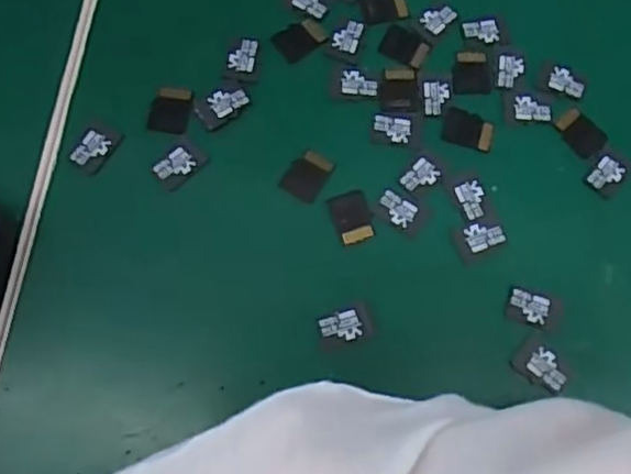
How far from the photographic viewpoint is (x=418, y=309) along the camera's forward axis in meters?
0.195

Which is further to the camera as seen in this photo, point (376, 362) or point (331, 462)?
point (376, 362)

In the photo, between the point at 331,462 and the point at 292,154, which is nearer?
the point at 331,462

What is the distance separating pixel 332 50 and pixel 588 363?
0.119 metres

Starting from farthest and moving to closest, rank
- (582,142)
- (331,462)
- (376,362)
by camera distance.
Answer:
(582,142) → (376,362) → (331,462)

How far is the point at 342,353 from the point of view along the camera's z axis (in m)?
0.189

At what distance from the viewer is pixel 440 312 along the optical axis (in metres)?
0.196

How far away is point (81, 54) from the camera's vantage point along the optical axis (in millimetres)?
211

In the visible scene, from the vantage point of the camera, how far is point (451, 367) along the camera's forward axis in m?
0.192

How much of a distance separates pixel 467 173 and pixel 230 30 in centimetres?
8.5

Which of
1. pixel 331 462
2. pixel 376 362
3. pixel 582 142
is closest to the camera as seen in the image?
pixel 331 462

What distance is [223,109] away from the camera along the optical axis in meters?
0.207

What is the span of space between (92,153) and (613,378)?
159 mm

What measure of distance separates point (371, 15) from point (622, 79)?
0.268ft

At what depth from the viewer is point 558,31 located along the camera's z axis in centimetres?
22.5

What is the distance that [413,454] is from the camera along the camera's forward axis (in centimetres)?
11.7

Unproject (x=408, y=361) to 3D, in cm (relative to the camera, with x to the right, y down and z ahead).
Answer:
(2.5, 3.4, 19.1)

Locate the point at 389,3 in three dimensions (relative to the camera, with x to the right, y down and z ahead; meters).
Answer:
(0.024, -0.074, 0.223)

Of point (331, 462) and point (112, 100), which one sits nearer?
point (331, 462)

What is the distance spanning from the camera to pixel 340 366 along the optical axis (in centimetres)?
18.9

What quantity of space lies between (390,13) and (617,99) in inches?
2.97

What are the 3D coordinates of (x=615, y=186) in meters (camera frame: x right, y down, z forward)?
(0.090, -0.015, 0.210)

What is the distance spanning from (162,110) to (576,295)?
0.131 m
